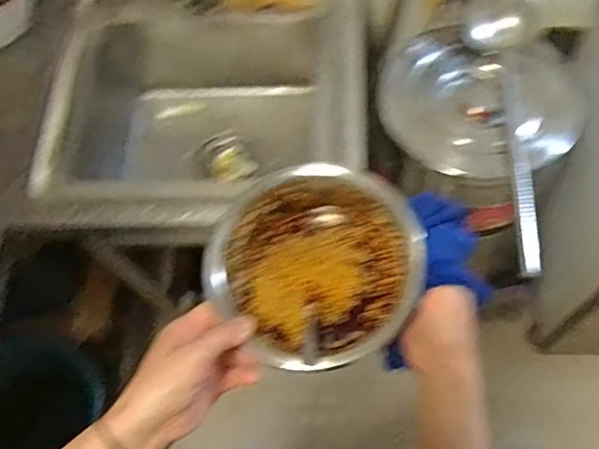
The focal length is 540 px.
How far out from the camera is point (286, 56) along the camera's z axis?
104.7cm

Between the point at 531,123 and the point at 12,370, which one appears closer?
the point at 531,123

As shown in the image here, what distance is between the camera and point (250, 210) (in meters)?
0.490

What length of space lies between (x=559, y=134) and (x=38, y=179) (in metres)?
0.785

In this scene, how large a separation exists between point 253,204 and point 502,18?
65.7 centimetres

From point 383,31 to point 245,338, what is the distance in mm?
792

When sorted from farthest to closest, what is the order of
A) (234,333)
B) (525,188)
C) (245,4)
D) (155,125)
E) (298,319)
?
(155,125) → (245,4) → (525,188) → (298,319) → (234,333)

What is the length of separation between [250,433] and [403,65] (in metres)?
0.987

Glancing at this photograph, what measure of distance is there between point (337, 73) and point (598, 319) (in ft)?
3.319

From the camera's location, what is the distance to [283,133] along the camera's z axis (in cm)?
106.6

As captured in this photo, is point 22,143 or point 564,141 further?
point 22,143

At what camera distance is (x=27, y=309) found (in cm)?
104.4

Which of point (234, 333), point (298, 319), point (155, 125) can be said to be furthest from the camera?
point (155, 125)

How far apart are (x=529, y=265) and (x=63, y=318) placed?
2.976 ft

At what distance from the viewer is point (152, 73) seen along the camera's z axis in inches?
42.20

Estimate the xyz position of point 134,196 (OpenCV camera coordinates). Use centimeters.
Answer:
(-22.5, -3.6, 80.6)

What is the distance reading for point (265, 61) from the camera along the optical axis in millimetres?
1067

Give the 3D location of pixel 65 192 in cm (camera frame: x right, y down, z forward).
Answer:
(-32.2, -4.2, 82.6)

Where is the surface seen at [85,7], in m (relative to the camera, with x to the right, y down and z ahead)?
(-0.335, -0.344, 0.967)

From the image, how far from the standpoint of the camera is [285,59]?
1.054m

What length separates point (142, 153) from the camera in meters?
1.059

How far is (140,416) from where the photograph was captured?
1.249ft

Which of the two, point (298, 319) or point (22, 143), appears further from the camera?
point (22, 143)
